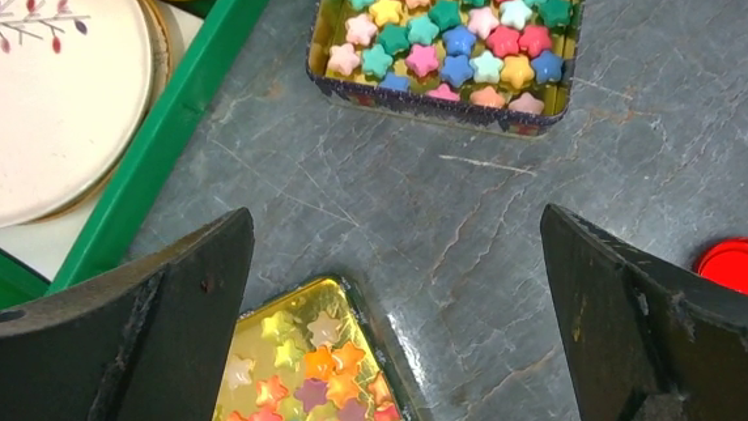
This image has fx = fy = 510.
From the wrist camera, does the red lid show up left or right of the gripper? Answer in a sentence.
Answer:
Measured against the claw, the red lid lies right.
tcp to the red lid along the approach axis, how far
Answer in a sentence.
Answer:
In the gripper's forward direction, the gap from the tips to the red lid measures 7.5cm.
